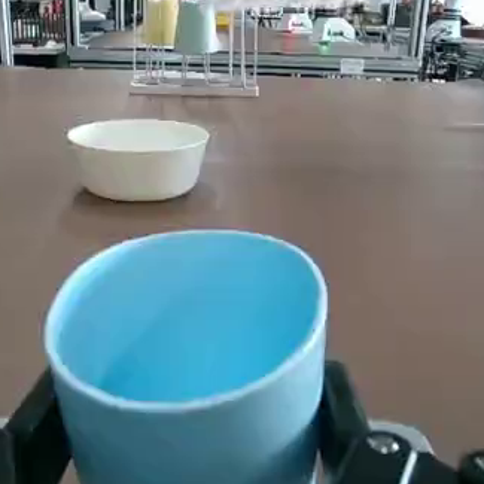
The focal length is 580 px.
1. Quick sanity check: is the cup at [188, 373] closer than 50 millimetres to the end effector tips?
yes
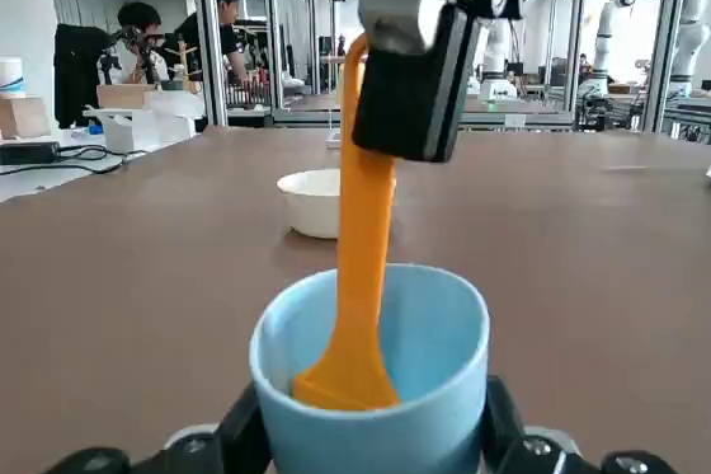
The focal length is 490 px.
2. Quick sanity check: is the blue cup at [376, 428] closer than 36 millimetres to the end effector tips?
no
